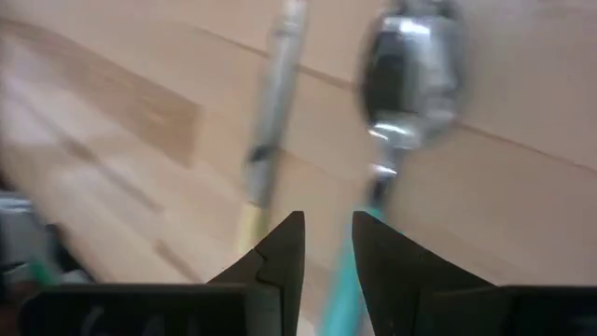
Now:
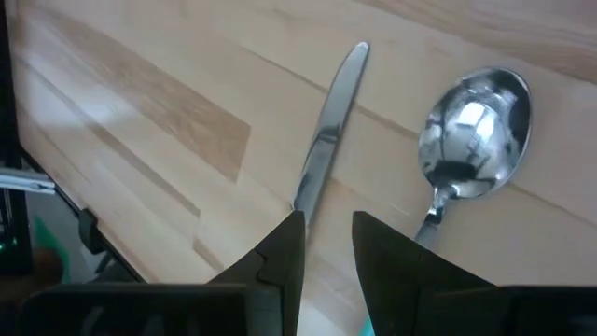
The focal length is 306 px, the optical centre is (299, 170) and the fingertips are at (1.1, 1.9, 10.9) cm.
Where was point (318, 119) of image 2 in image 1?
[262, 86]
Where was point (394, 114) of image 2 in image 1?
[335, 68]
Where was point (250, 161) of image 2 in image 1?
[202, 144]
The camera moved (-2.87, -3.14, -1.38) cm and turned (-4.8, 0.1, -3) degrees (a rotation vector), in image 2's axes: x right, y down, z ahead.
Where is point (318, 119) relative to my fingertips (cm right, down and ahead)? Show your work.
In image 1: (262, 86)
Lens distortion: small
With the camera's turn undone = (262, 86) rotated by (4.8, -0.1, 3) degrees = (266, 56)
Shift in y = 56 - 119 = -63 px
Pixels from centre = 56 - 170 = -114 px
Depth = (focal length × move down - pixels from centre × move ahead) / shift = (306 × (-3.14) - (-114) × (-1.38)) / (-63) = (-960.84 - 157.32) / (-63) = -1118.16 / (-63) = 17.7 cm
Right of the camera = (x - centre x) × depth / focal length = (318 - 299) × 17.7 / 306 = 1.1 cm
Down from the camera = (y - centre y) × depth / focal length = (119 - 170) × 17.7 / 306 = -2.9 cm
From the fingertips = (right, down, depth) - fingertips = (1.1, -2.9, 17.7) - (1.1, 1.9, 10.9) = (0.0, -4.8, 6.8) cm
Between the fingers? no
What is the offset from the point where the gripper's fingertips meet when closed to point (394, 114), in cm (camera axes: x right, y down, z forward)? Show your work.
In image 1: (335, 68)
Lens distortion: small
With the camera's turn undone = (335, 68) rotated by (4.8, -0.1, 3) degrees = (342, 41)
Shift in y = 41 - 114 = -73 px
Pixels from centre = 41 - 170 = -129 px
Depth = (focal length × move down - pixels from centre × move ahead) / shift = (306 × (-3.14) - (-129) × (-1.38)) / (-73) = (-960.84 - 178.02) / (-73) = -1138.86 / (-73) = 15.6 cm
Right of the camera = (x - centre x) × depth / focal length = (394 - 299) × 15.6 / 306 = 4.8 cm
Down from the camera = (y - centre y) × depth / focal length = (114 - 170) × 15.6 / 306 = -2.9 cm
From the fingertips = (right, down, depth) - fingertips = (4.8, -2.9, 15.6) - (1.1, 1.9, 10.9) = (3.7, -4.8, 4.7) cm
Between the fingers? no
